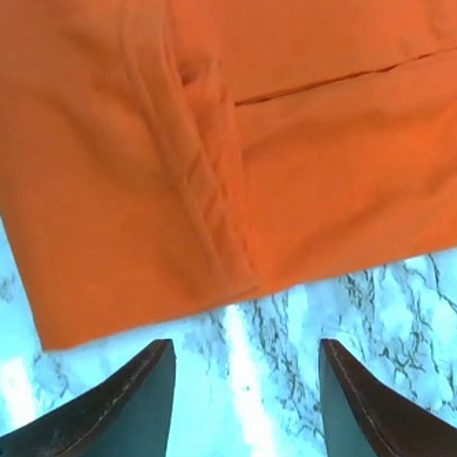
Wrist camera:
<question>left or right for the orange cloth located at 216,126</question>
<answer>left</answer>
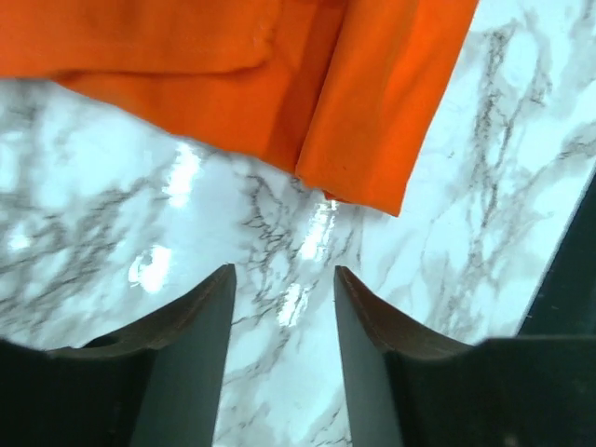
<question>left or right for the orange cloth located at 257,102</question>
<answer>left</answer>
